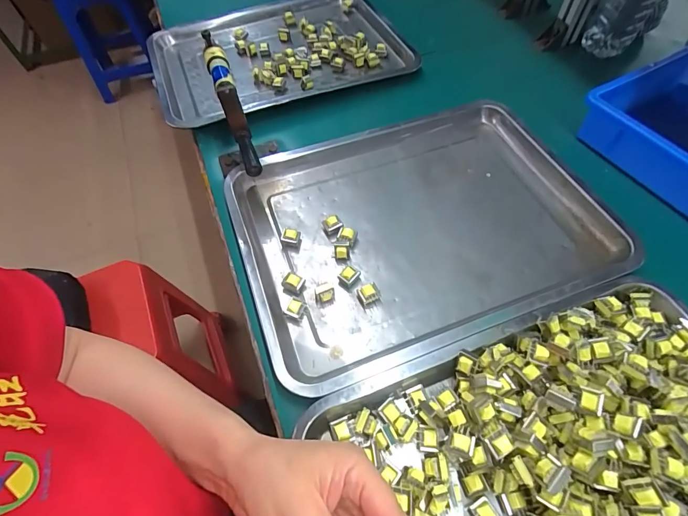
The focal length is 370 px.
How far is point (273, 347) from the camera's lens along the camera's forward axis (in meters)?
0.341

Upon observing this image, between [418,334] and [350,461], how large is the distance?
0.159 metres

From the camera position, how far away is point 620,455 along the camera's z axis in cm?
26.2

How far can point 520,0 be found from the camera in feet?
2.117

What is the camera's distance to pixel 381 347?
35.7 centimetres

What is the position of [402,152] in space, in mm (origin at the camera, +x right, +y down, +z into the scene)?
(77, -139, 486)

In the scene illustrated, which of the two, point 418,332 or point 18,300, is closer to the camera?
point 18,300

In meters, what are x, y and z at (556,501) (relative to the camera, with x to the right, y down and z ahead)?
(0.142, 0.163, 0.248)

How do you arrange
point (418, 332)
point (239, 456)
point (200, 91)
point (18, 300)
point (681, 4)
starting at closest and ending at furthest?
point (239, 456) < point (18, 300) < point (418, 332) < point (200, 91) < point (681, 4)

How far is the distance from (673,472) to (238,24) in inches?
31.53

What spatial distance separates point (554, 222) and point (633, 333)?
0.484ft

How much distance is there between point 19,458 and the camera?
0.552 feet

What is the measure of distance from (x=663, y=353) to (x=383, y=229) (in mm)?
279

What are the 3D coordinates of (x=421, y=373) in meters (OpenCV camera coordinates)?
(0.069, 0.102, 0.327)

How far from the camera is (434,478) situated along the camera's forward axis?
0.943 feet

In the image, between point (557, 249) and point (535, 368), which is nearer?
point (535, 368)

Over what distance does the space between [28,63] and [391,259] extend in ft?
6.887

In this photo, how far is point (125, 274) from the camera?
75.8 centimetres

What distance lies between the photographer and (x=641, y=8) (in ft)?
1.706

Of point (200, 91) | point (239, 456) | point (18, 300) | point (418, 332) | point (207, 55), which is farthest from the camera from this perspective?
point (200, 91)

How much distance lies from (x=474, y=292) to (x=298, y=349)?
0.623ft

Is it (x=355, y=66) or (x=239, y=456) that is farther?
(x=355, y=66)

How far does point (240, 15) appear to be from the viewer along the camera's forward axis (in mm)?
644
